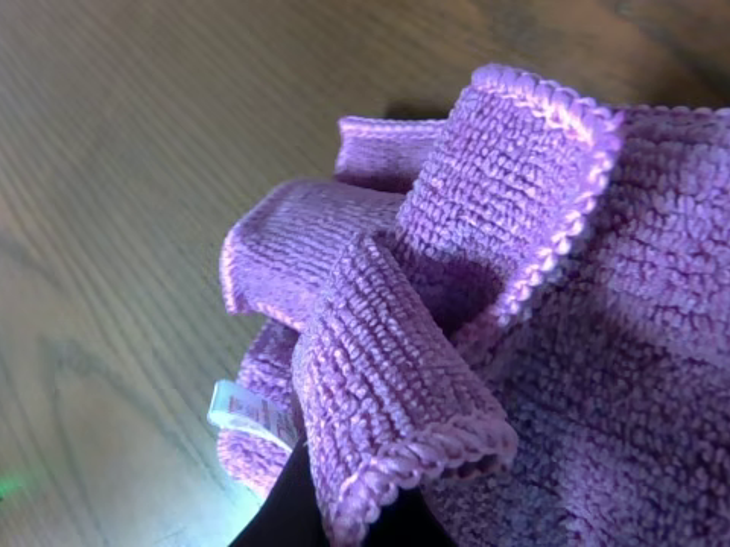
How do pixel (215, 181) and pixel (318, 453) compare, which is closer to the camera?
Pixel (318, 453).
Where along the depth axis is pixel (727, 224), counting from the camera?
Maybe 0.083 metres.
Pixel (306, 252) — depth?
Depth: 0.111 metres.
